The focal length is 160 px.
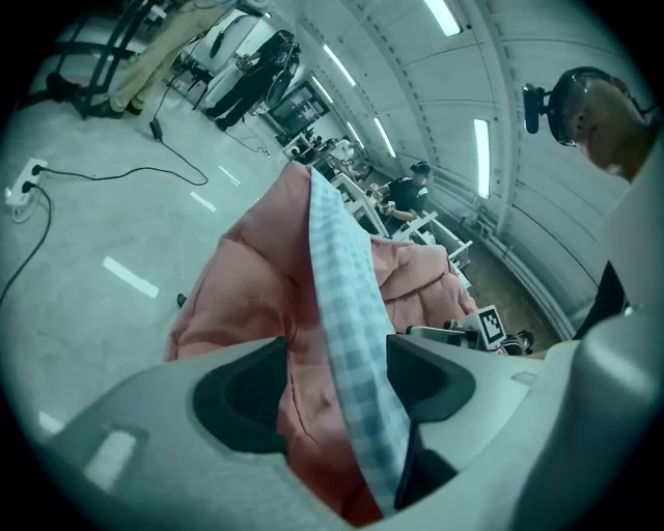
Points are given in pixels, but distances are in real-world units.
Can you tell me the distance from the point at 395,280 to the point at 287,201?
1.354ft

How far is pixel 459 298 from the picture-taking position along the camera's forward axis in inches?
17.92

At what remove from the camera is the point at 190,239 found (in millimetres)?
570

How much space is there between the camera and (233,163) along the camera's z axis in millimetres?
1247

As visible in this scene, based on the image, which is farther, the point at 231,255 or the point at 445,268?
the point at 445,268

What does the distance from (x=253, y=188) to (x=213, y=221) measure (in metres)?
0.797

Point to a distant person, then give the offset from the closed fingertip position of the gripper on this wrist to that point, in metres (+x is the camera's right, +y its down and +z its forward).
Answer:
(406, 186), offset (0.849, -0.939, 1.560)

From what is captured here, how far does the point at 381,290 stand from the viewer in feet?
1.589

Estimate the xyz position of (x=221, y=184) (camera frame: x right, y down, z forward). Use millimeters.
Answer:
(-840, -569, 949)

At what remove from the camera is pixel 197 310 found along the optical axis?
0.141m

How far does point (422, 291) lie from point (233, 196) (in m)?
1.330

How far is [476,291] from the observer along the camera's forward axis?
2.159 metres

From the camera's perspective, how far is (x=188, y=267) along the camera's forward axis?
19.90 inches

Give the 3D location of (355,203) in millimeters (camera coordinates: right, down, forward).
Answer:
(191, -513, 1364)

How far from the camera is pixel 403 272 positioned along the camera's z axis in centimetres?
49.3

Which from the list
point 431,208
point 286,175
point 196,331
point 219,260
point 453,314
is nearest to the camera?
point 196,331

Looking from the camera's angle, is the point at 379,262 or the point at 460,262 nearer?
the point at 379,262

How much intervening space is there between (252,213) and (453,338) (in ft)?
1.161
